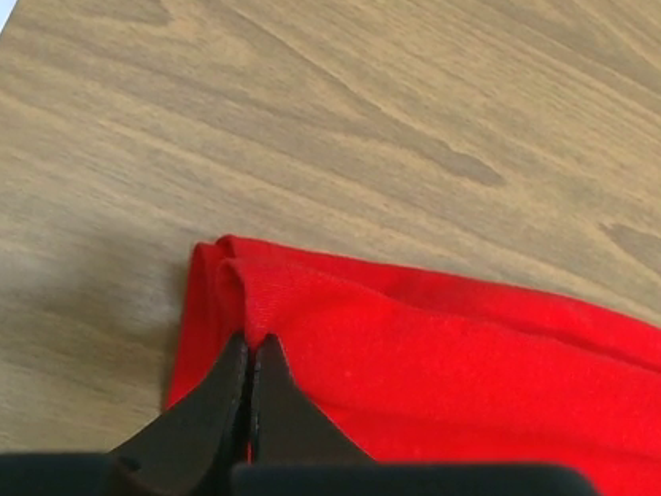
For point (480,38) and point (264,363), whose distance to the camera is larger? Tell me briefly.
Point (480,38), it's more distant.

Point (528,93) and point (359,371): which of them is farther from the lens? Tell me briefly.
Point (528,93) sits farther back.

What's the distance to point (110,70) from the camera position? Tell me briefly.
Maybe 7.6in.

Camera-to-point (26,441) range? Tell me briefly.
It's 6.8in away.

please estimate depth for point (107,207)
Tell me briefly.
The camera is 7.4in from point (107,207).

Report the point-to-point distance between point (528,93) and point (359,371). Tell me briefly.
Best guess: 5.3in.

